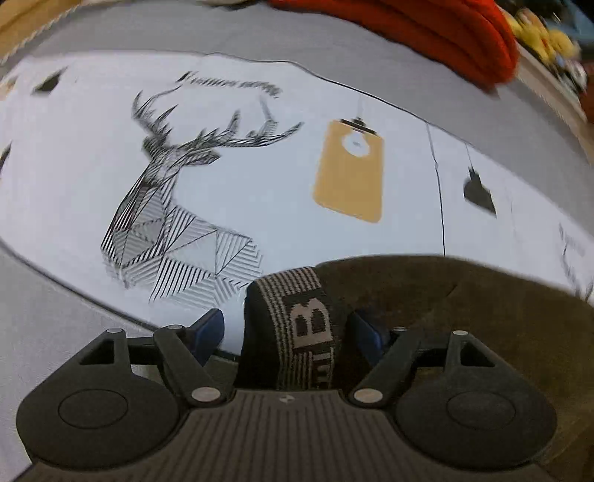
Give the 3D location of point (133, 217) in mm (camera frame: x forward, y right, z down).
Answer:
(181, -116, -22)

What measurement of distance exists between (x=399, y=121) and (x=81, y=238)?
1.138 feet

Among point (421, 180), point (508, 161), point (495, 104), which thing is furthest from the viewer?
point (495, 104)

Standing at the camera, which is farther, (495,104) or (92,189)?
(495,104)

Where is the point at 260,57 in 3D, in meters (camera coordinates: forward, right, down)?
(0.299, -0.037, -0.249)

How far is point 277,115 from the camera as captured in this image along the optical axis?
9.84 inches

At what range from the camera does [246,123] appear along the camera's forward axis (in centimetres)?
23.8

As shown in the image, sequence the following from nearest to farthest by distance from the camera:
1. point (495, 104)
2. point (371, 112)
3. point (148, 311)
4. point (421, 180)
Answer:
point (148, 311), point (421, 180), point (371, 112), point (495, 104)

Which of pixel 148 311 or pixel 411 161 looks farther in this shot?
pixel 411 161

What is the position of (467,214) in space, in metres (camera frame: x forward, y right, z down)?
(0.249, 0.189, -0.036)

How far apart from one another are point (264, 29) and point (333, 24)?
0.530 feet

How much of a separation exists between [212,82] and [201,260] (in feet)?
0.694

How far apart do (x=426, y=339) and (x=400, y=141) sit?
0.813 feet

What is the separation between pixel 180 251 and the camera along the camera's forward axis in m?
0.178

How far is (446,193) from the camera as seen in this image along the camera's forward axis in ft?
0.831

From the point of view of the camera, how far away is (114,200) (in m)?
0.184

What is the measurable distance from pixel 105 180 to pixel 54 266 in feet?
0.269

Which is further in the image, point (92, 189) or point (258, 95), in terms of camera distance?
point (258, 95)

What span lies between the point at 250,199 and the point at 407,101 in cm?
27.8

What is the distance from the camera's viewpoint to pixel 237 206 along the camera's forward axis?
201 mm

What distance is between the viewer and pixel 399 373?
70mm

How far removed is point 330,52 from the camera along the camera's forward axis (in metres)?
0.340

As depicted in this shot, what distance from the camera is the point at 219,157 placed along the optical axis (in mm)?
216
